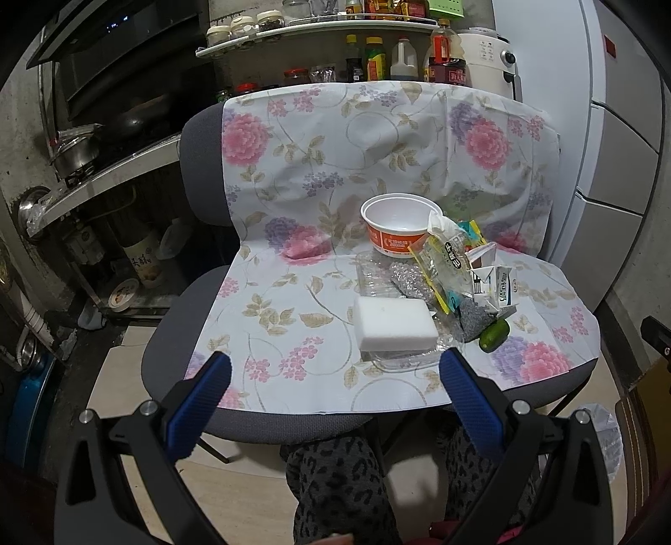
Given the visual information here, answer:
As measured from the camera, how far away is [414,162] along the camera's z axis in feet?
1.46

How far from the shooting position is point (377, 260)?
0.49 meters

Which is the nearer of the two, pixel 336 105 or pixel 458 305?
pixel 458 305

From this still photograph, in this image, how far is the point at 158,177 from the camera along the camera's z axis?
855mm

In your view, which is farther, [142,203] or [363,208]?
[142,203]

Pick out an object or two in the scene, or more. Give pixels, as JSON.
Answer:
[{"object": "orange-white paper bowl", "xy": [399, 224]}]

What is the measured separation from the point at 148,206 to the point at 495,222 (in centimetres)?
132.9

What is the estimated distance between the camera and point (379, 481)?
274 mm

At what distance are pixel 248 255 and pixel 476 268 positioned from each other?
0.46 m

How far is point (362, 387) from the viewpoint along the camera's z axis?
305mm

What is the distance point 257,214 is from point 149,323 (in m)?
0.99

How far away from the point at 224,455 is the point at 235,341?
1.833 feet

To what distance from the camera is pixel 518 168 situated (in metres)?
0.42

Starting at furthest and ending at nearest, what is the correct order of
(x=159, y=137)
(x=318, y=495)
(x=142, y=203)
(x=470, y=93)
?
(x=142, y=203)
(x=159, y=137)
(x=470, y=93)
(x=318, y=495)

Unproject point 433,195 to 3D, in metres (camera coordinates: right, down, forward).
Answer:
(0.203, -0.178, 0.481)

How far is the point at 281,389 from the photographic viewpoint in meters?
0.32

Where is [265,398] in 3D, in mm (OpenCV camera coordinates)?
(-91, 152, 306)

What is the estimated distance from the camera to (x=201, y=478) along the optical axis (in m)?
0.57
